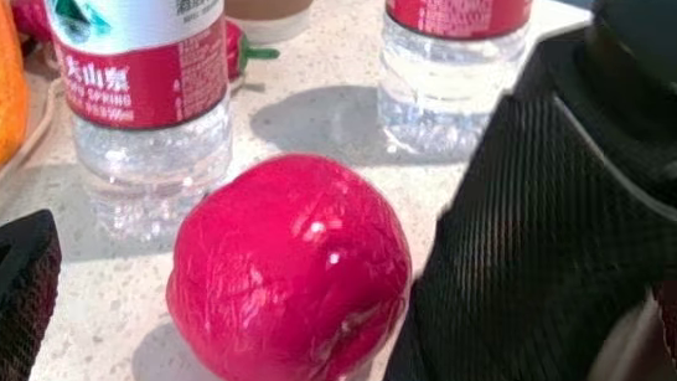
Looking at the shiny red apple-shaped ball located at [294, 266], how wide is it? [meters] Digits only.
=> 0.077
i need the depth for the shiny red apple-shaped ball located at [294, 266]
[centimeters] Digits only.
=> 23.9
